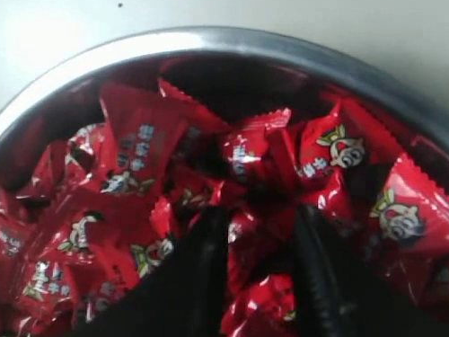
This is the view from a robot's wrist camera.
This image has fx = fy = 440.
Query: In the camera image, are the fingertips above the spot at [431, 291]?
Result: Yes.
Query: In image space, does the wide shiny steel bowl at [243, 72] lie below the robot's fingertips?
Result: No.
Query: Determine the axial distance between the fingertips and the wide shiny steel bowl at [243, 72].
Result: Looking down the gripper's axis, the fingertips are behind the wide shiny steel bowl at [243, 72] by 0.032 metres.
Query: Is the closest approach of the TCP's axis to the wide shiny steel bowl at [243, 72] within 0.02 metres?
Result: No
